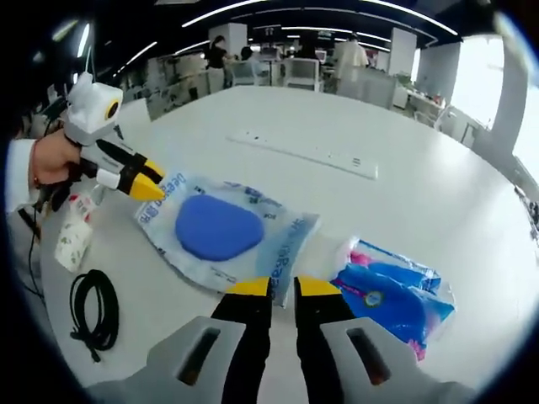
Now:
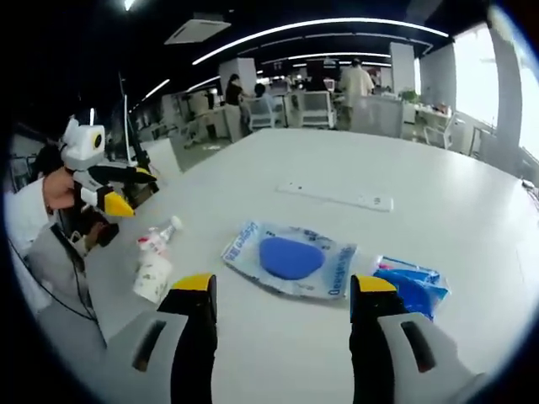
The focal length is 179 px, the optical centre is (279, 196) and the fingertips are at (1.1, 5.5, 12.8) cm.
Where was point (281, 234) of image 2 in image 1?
[213, 191]
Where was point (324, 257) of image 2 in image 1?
[265, 230]
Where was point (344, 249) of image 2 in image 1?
[297, 222]
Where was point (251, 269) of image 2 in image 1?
[162, 238]
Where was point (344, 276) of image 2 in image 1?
[287, 267]
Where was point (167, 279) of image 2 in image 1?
[85, 245]
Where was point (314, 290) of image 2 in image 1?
[237, 284]
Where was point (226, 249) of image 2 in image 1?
[143, 208]
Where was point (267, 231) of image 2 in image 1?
[196, 186]
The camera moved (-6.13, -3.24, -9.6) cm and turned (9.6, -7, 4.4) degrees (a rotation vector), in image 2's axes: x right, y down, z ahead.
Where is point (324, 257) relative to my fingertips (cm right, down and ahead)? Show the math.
Same point in image 1: (265, 230)
Lens distortion: too large to triangulate
Estimated depth ≈ 26.8 cm
Right of the camera ≈ 7.2 cm
Down from the camera ≈ 9.7 cm
Offset = (right, down, depth) - fingertips = (7.2, 9.7, 26.8) - (1.1, 5.5, 12.8) = (6.1, 4.2, 14.0) cm
Between the fingers? no
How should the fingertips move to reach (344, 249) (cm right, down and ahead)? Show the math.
Same point in image 1: (297, 222)
Lens distortion: too large to triangulate
Estimated depth ≈ 26.5 cm
Right of the camera ≈ 10.5 cm
Down from the camera ≈ 8.6 cm
Offset = (right, down, depth) - fingertips = (10.5, 8.6, 26.5) - (1.1, 5.5, 12.8) = (9.4, 3.1, 13.7) cm
Between the fingers? no
